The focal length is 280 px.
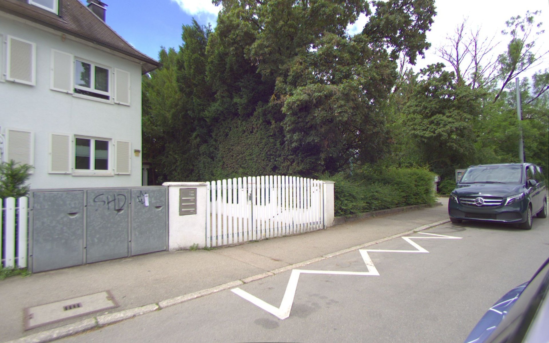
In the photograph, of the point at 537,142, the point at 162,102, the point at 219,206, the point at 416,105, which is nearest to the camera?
the point at 219,206

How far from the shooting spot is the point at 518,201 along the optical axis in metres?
7.44

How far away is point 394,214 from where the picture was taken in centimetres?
997

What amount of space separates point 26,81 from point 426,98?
22390 millimetres

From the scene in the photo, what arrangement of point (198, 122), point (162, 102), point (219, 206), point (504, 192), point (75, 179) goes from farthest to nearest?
point (162, 102), point (198, 122), point (75, 179), point (504, 192), point (219, 206)

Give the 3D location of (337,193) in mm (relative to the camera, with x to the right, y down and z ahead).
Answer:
(2061, 755, 8811)

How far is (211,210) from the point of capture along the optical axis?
240 inches

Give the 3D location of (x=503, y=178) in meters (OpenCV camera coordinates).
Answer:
(8.13, 0.34, 9.94)

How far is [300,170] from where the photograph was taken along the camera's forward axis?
34.2 ft

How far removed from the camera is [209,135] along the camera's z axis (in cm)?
1532

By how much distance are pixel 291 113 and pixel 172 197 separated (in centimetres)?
579

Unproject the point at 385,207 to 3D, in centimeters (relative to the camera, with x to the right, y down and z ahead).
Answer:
(437, 142, 1080)

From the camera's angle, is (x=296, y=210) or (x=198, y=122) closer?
(x=296, y=210)

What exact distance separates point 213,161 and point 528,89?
26315 millimetres

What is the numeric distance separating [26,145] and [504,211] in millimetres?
14632

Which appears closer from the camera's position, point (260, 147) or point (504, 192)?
point (504, 192)

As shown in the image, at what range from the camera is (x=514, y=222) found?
7.68m

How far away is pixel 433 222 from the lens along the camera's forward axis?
848 centimetres

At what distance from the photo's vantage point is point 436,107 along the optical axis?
1967 cm

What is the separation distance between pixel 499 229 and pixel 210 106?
10861 millimetres

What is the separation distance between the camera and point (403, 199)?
38.5 feet

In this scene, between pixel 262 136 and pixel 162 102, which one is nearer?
pixel 262 136

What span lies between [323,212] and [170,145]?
1276 cm
